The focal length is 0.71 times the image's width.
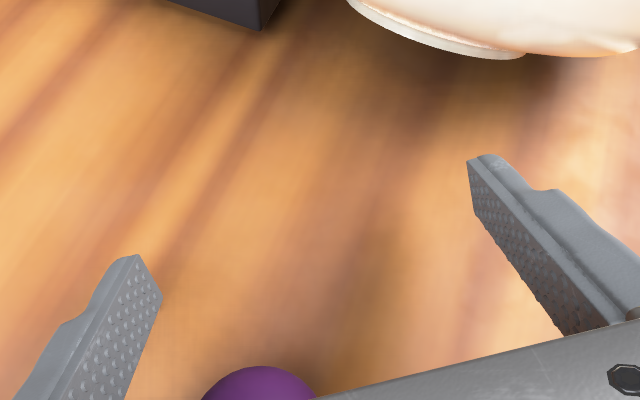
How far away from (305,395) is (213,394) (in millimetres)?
26

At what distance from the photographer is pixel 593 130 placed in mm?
211

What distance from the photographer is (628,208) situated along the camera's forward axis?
195 mm

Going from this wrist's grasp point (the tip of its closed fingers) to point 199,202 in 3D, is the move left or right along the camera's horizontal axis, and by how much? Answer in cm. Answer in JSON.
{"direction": "left", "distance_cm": 4.4}

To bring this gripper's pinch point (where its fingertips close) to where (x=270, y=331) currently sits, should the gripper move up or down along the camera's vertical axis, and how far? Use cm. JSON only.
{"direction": "down", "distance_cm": 3.7}

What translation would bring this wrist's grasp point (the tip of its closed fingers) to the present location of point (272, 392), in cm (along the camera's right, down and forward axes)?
(-0.8, 4.2, -2.7)

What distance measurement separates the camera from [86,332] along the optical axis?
0.400ft

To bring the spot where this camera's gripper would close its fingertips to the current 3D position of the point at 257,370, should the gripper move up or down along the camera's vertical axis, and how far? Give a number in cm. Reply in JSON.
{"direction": "down", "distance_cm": 3.9}

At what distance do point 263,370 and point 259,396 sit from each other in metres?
0.011

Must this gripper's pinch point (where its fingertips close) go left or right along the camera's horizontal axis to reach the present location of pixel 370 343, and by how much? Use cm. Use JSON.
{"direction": "right", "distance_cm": 2.3}

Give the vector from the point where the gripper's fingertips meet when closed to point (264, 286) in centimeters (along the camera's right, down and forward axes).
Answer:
(-1.6, 2.2, 2.0)

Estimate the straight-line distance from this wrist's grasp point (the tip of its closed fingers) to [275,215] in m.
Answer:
0.035

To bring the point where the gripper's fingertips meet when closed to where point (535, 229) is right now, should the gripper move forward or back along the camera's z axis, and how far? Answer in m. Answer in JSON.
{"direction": "back", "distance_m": 0.048}

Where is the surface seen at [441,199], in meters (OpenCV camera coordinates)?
(0.051, 0.000, 0.193)

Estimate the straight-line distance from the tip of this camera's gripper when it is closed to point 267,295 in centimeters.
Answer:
3.5

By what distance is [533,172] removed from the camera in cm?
20.0

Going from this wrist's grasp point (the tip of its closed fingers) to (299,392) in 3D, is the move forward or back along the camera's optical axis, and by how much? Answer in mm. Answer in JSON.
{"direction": "back", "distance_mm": 23}

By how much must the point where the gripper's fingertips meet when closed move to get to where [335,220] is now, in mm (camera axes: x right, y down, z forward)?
(11, -3, 33)

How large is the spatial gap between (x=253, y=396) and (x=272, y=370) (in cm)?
1.3

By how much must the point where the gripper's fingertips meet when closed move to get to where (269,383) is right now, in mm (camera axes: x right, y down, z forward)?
(-9, 41, -25)
